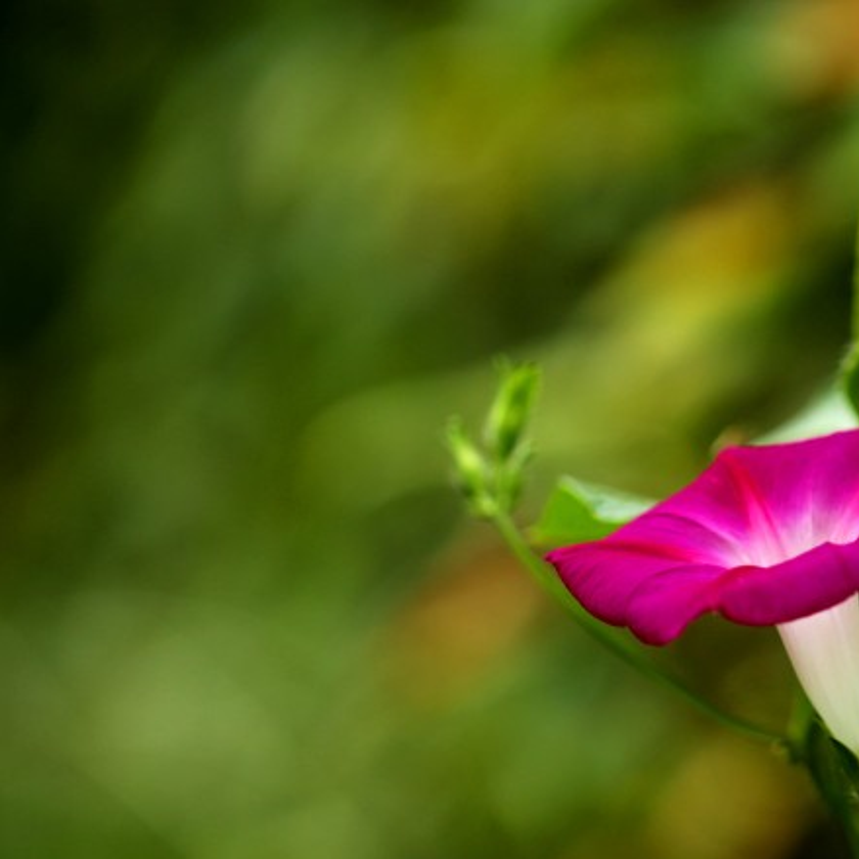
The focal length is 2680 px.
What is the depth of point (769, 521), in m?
0.301
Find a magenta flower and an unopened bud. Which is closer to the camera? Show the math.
Magenta flower: at (799, 544), depth ≈ 30.4 cm
Unopened bud: at (511, 413), depth ≈ 35.2 cm
Compare the depths: 30.4 < 35.2
Closer to the camera: magenta flower
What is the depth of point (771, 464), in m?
0.298
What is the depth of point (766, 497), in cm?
30.0
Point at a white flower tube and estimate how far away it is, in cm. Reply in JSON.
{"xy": [836, 670], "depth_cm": 30.3}
